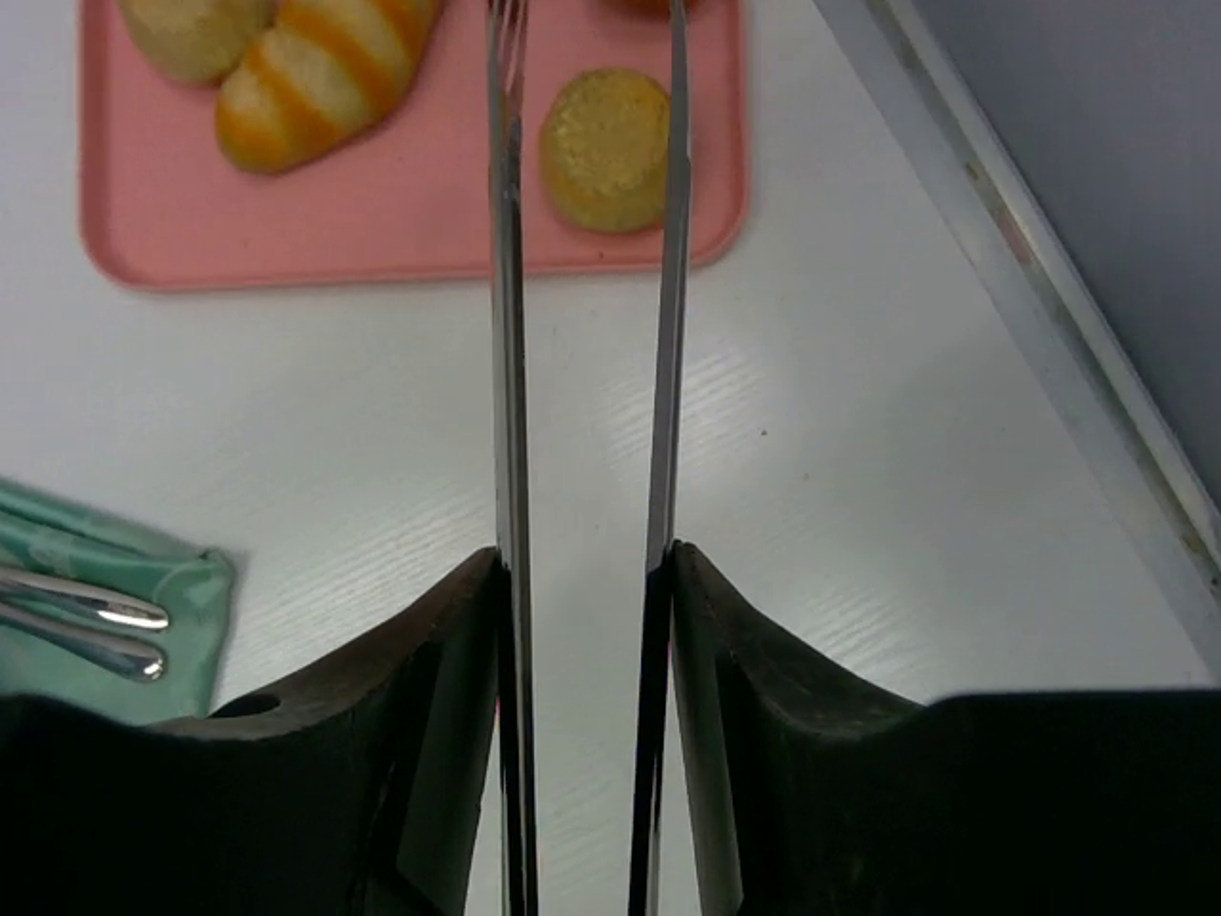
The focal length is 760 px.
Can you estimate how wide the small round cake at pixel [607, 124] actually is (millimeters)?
It measures about 51 millimeters.

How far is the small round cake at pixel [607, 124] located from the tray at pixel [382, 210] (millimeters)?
115 millimeters

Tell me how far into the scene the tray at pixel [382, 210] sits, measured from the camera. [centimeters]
Estimated at 34.7 centimeters.

